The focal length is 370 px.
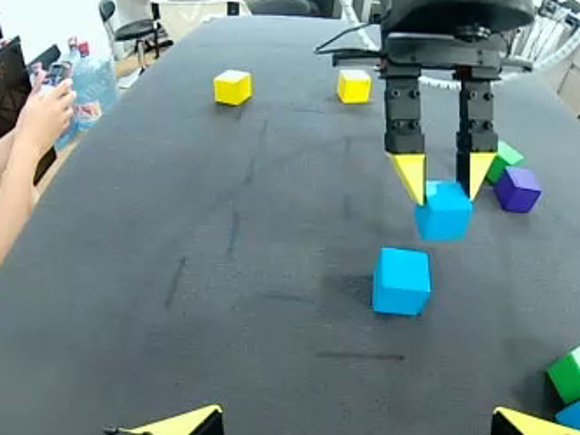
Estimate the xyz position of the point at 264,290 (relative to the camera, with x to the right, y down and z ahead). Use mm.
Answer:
(-17, 47, 238)

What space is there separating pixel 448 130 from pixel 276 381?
0.329 metres

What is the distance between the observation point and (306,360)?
0.667ft

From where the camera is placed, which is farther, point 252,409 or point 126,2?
point 126,2

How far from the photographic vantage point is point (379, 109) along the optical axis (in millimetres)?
406

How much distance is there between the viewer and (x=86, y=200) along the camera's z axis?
0.999 ft

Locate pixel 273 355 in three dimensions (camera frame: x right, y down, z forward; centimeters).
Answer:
(-1.1, 8.0, 20.6)

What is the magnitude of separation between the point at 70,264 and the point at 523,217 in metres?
0.391

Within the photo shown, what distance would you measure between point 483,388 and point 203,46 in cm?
60.7

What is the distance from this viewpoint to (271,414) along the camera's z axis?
0.181 meters

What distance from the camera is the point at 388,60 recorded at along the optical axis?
20.3 cm

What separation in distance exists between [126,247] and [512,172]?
0.331m

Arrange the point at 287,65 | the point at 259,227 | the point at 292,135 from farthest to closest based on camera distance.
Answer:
the point at 287,65, the point at 292,135, the point at 259,227

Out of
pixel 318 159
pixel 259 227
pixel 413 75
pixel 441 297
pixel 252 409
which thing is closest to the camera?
pixel 252 409

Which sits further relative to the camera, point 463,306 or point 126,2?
point 126,2

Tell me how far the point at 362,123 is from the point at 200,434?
0.352 meters

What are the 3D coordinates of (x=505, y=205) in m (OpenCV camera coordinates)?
(0.192, -0.017, 0.292)

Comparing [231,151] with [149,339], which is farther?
[231,151]

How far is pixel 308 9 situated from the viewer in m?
1.516

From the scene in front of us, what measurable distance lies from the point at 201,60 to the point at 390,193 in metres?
0.376

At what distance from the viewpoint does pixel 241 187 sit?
0.308m

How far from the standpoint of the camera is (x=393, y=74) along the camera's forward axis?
20.8cm

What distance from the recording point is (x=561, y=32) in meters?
1.597
